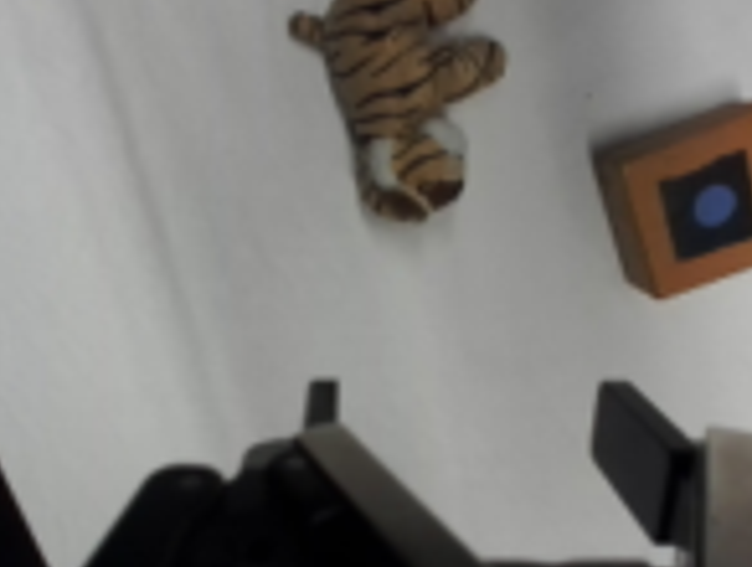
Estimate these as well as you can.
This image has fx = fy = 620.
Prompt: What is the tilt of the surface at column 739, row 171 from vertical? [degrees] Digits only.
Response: 89

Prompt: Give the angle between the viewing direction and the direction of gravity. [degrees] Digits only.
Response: 13

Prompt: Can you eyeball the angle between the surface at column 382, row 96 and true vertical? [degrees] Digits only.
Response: 65

